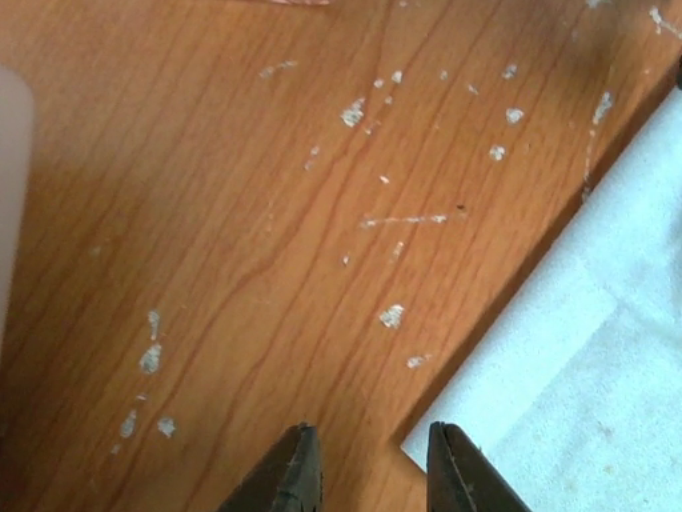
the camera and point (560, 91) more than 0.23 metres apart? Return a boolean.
False

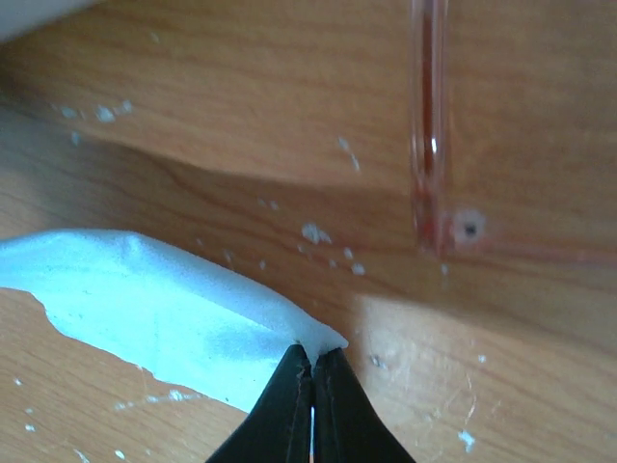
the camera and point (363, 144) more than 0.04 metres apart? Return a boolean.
True

